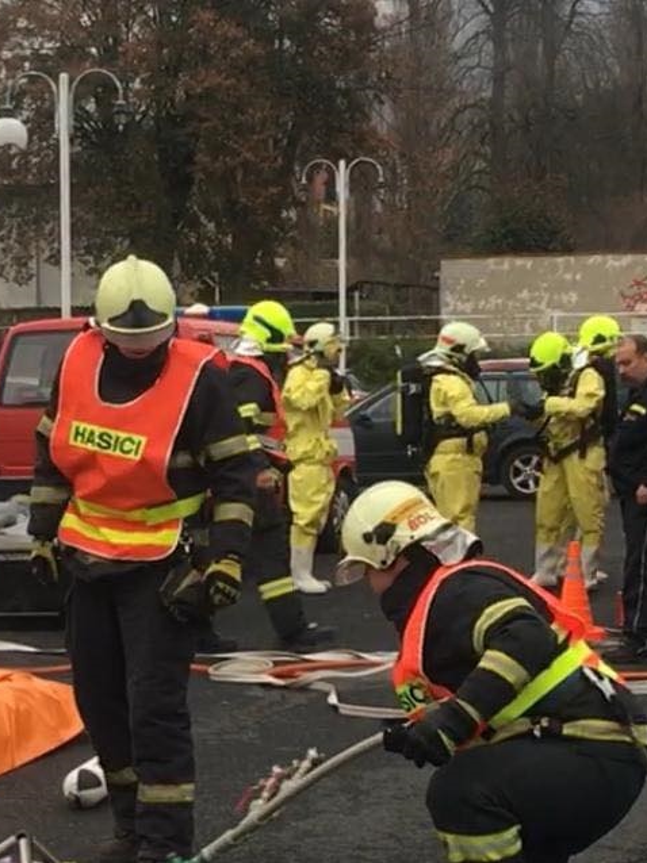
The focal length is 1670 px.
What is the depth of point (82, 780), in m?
6.012
